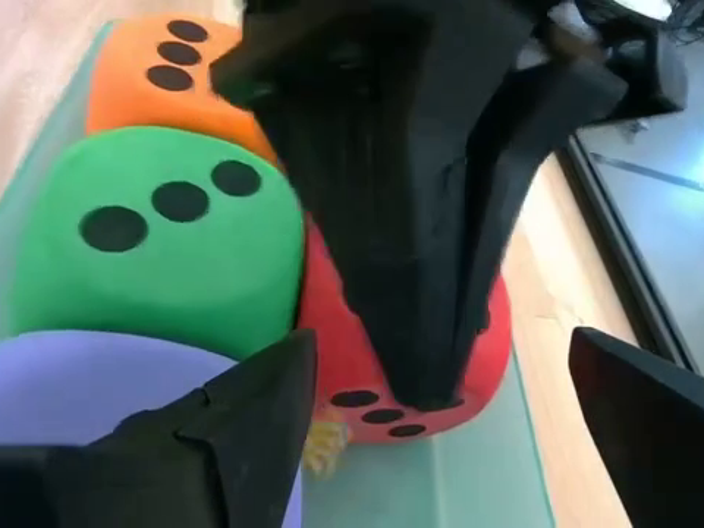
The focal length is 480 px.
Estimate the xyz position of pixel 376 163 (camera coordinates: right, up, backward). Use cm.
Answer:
(0.4, 1.7, -8.3)

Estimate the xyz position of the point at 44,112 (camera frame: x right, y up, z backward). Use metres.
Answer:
(-0.161, 0.080, -0.267)

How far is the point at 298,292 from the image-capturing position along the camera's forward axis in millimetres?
157

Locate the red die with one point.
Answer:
[490,330]

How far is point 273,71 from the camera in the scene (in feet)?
0.278

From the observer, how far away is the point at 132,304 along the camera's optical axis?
12.6cm

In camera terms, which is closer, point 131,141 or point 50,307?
point 50,307

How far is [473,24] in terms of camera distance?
0.073m

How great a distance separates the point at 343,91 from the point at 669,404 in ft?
0.242

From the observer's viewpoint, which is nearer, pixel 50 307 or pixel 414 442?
pixel 50 307

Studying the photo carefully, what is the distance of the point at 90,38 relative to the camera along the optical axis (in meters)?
0.311

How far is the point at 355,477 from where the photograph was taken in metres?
0.201

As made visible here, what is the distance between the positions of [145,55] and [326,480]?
0.182m

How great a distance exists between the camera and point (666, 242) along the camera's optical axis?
182.2 cm

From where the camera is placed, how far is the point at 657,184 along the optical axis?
2.076 meters

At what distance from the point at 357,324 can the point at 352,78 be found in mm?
81

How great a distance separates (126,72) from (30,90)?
132 mm

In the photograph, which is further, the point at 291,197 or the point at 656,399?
the point at 291,197
